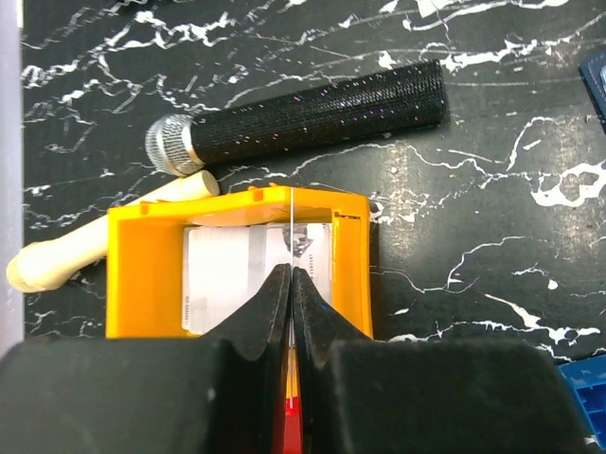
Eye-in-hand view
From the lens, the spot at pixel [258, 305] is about 0.099 meters away.
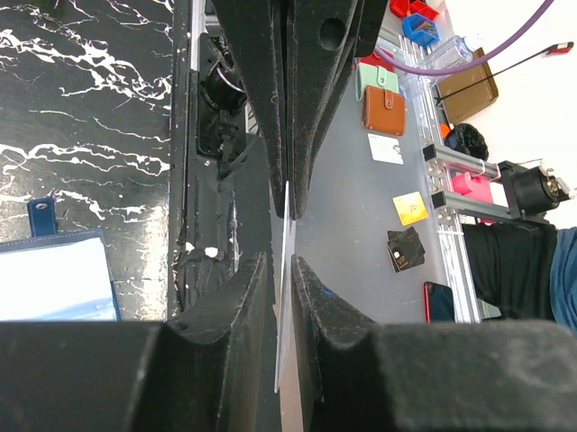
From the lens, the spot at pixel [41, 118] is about 0.376 meters away.
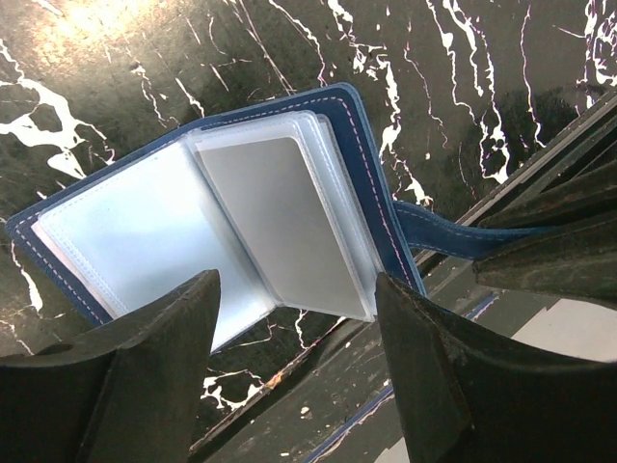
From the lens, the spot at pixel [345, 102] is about 0.106 meters away.
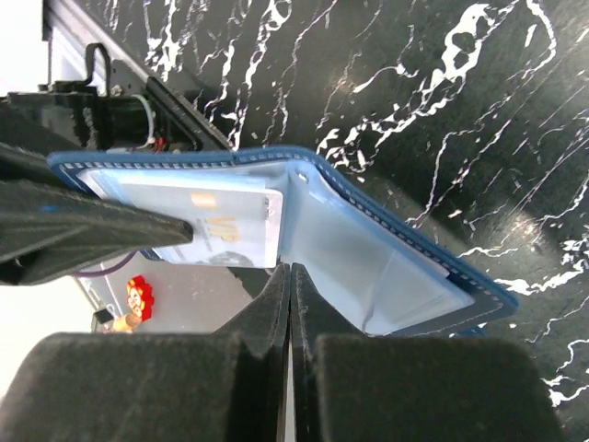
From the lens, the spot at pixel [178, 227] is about 0.140 meters away.
